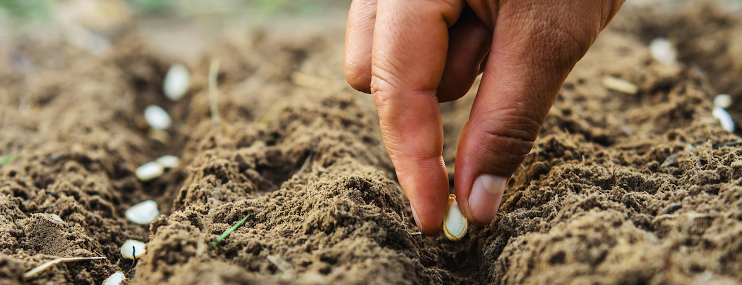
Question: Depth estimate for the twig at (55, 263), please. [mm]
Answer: Somewhere near 176 mm.

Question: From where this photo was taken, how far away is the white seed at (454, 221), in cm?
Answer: Depth: 19.9 cm.

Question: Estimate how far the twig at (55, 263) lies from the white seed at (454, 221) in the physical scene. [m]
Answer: Close to 0.133 m.

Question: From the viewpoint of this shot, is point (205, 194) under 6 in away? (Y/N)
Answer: N

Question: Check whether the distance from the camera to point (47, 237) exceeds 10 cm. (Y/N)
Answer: Y

